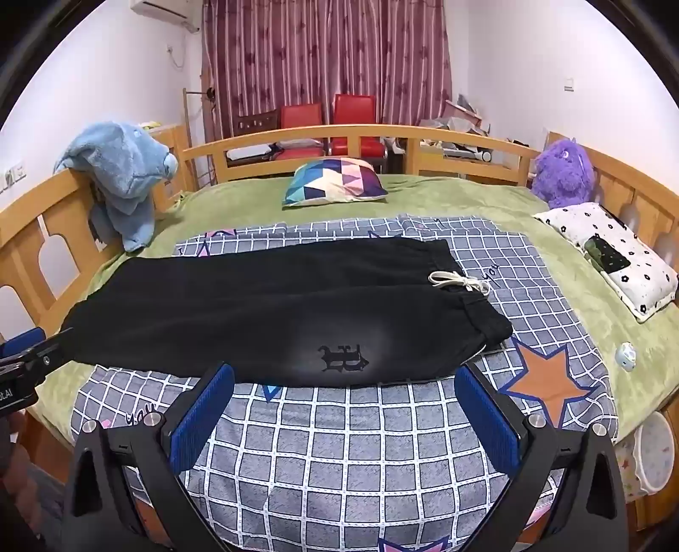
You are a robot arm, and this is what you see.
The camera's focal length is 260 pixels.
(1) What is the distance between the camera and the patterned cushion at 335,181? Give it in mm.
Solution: 843 mm
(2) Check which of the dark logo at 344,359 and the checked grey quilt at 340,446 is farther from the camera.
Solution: the dark logo
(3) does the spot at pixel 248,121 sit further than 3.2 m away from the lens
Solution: no
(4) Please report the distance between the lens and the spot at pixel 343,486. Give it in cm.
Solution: 22.3 cm
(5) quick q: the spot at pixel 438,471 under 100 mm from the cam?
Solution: no
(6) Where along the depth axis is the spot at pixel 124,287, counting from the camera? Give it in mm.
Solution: 492 mm
